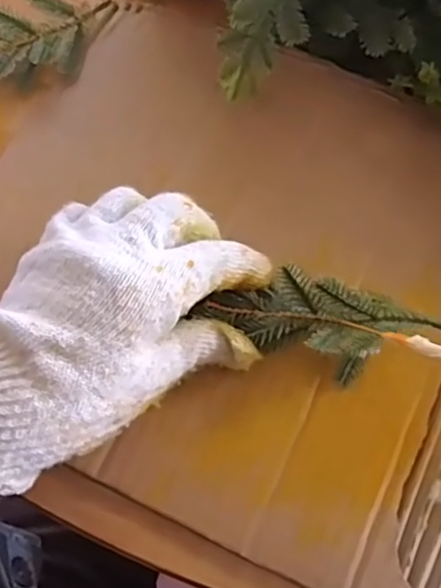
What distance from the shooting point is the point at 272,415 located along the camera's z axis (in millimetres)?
298

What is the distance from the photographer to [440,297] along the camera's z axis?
32.2 centimetres

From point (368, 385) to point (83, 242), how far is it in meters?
0.147

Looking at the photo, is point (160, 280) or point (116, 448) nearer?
point (160, 280)

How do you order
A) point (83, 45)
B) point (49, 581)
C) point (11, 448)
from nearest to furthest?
point (11, 448), point (83, 45), point (49, 581)

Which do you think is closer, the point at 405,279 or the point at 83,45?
the point at 405,279

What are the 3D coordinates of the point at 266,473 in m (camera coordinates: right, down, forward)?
(0.020, 0.081, 0.290)

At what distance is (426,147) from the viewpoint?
0.345m

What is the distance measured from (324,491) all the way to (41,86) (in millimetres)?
263

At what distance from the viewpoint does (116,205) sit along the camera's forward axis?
0.283 metres

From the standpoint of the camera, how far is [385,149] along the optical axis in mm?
344

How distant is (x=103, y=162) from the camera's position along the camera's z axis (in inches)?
13.27

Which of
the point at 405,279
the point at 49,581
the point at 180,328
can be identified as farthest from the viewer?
the point at 49,581

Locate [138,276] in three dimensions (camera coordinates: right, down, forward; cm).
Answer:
(-3.2, -0.7, 24.7)

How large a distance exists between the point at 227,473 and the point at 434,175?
185 millimetres

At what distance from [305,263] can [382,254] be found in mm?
39

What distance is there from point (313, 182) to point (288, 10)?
8.8 cm

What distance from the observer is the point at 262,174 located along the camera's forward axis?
34.1cm

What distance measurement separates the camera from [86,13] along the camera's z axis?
1.202 ft

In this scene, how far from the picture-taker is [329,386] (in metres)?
0.303

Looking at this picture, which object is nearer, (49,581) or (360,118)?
(360,118)

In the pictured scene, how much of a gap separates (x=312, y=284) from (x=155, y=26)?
19.2 cm

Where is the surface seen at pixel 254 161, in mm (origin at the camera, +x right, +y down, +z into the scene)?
(18, -71, 344)
